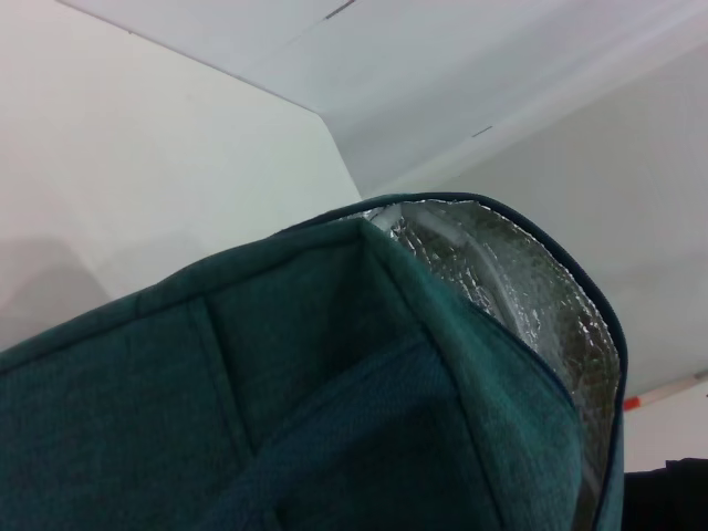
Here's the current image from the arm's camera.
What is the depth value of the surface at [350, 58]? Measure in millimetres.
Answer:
About 699 millimetres.
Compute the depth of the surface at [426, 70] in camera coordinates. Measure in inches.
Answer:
The depth is 32.1 inches.
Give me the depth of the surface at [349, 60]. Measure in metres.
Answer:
Somewhere near 0.700 metres.
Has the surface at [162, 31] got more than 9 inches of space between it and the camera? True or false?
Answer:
true
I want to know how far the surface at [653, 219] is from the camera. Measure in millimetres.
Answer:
That's 1432 millimetres.
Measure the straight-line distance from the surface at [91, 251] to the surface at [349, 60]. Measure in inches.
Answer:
My estimate is 16.9 inches.
